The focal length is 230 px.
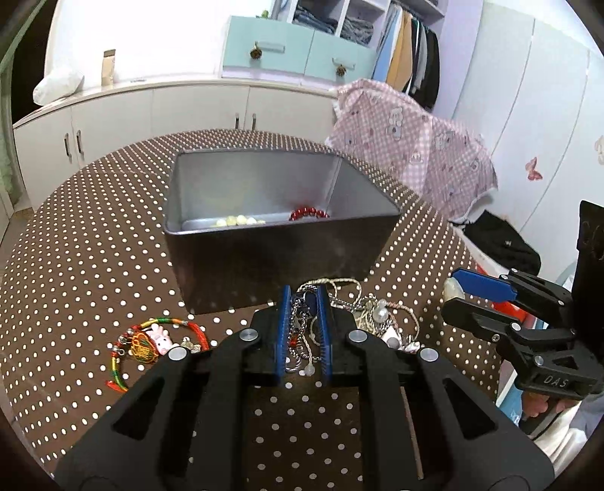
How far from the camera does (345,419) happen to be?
0.323ft

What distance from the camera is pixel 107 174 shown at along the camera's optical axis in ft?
0.712

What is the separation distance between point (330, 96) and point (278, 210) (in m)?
0.917

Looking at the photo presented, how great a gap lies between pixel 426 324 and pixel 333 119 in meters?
1.031

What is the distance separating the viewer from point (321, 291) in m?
0.111

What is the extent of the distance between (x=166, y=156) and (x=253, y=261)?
0.868 feet

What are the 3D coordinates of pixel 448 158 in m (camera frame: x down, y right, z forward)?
(-0.303, 0.586, 0.780)

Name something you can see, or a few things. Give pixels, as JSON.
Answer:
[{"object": "dotted table", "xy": [94, 264]}]

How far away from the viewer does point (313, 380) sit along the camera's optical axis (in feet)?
0.376

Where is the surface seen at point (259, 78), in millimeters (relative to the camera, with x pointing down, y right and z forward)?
(-668, -188, 833)

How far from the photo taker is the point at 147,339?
0.098 metres

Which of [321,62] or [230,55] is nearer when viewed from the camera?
[230,55]

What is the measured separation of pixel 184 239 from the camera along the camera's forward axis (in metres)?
0.092

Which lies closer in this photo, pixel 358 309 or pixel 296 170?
pixel 358 309

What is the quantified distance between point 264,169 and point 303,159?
35 mm

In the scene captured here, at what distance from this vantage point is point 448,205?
3.125 feet

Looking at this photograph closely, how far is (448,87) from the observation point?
101.0cm

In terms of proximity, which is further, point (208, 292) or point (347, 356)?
point (208, 292)
